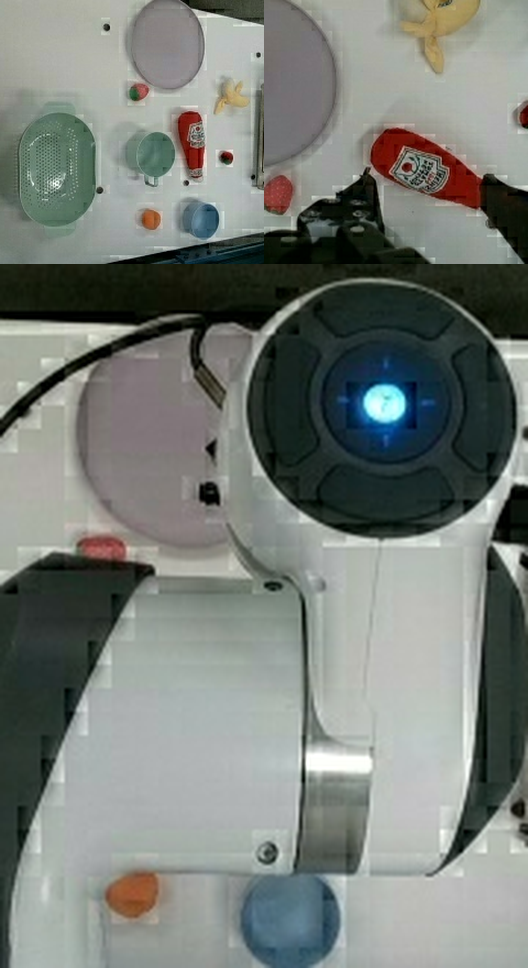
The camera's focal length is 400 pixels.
If I'm looking through this camera, how far away is point <331, 58>, in m? Tell me briefly.

I'd estimate 0.535 m.

Between the Ketchup located at <425, 173> and point <405, 195>, how far is it, in m? Tell me briefly.

Straight line: 0.052 m.

Measure point <463, 228> to point <331, 58>, straight line. Use m. Tell me briefly.

It's about 0.299 m.

Which object lies further away from the lens, point <463, 228> or point <340, 214>? Tell me briefly.

Point <463, 228> is deeper.

Work out how far point <460, 175> is from point <340, 214>. Use m. Tell me briefly.

Best guess: 0.427 m.

